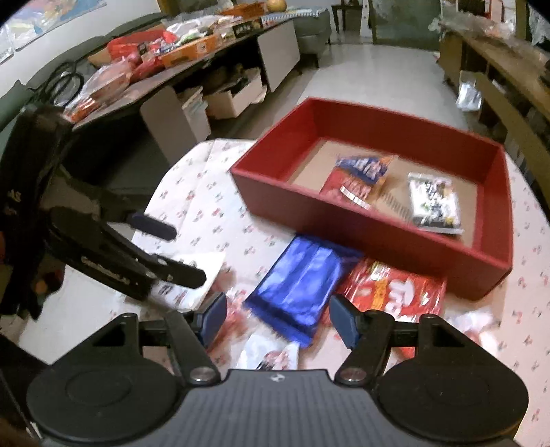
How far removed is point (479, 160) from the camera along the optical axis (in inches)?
9.47

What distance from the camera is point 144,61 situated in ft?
2.128

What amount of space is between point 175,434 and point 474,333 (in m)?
0.237

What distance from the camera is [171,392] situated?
46 mm

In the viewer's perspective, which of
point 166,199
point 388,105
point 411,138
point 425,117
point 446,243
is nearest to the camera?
point 446,243

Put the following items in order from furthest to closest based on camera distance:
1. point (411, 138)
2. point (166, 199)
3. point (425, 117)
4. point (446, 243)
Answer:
point (425, 117)
point (166, 199)
point (411, 138)
point (446, 243)

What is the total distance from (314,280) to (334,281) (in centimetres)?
1.9

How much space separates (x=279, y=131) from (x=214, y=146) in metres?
0.151

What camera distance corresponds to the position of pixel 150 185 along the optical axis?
24.94 inches

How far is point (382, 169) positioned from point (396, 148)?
0.234 ft

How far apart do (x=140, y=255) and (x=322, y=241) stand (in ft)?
0.555

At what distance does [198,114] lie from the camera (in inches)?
26.04

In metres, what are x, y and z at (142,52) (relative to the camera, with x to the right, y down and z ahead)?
(-0.475, -0.661, 0.632)

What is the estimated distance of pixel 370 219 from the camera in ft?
0.642

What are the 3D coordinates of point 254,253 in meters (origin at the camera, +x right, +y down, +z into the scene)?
(-0.024, 0.016, 0.277)

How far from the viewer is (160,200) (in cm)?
35.3

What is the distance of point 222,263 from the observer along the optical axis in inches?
10.92

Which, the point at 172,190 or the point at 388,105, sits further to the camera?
the point at 388,105

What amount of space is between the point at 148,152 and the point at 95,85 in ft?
1.126

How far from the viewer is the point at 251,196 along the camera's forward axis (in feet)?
0.913

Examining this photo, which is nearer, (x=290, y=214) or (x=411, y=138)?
(x=290, y=214)

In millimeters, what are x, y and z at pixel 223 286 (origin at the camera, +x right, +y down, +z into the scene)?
(-55, 49, 260)
